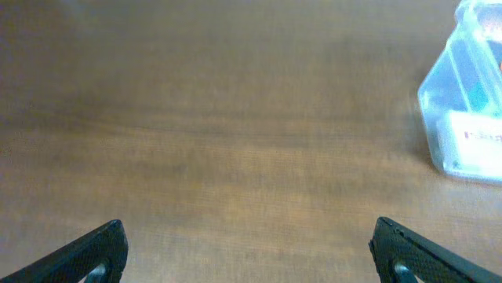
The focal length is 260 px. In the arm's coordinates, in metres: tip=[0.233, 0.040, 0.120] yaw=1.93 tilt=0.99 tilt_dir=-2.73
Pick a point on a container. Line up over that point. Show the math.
Container: pixel (460, 87)
Going straight down, the gripper lands at: (261, 266)
Offset right in the image ≈ 0.185 m
Offset up in the image ≈ 0.142 m
Image right, in the arm's axes = (cos(yaw), sin(yaw)) = (cos(1.93), sin(1.93)) = (-0.352, 0.936)
Image up, in the arm's axes = (-sin(yaw), cos(yaw)) = (-0.936, -0.352)
Move = offset right × image right + offset up × image up = 0.185 × (-0.352, 0.936) + 0.142 × (-0.936, -0.352) = (-0.198, 0.123) m
Target = tip + move = (0.233, 0.040) + (-0.198, 0.123) = (0.035, 0.163) m
Length of the move = √((-0.198)² + 0.123²) = 0.233 m
Lined up already (within 0.02 m)? 0.233 ≥ 0.02, so no
